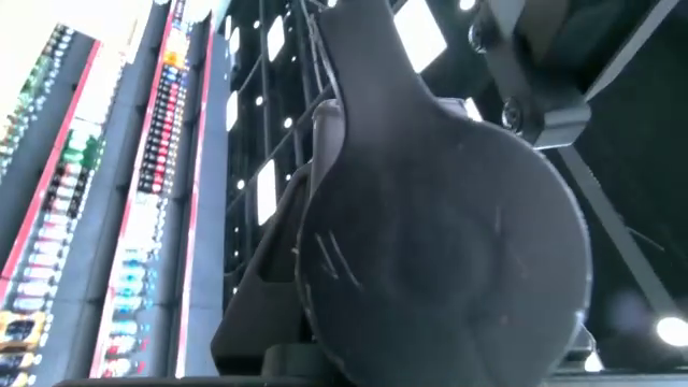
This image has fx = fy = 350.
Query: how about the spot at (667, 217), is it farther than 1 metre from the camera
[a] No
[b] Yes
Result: [b]
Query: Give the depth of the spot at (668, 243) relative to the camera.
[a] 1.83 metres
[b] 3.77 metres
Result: [a]
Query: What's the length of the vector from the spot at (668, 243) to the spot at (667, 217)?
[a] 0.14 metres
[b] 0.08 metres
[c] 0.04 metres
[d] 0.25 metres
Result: [a]
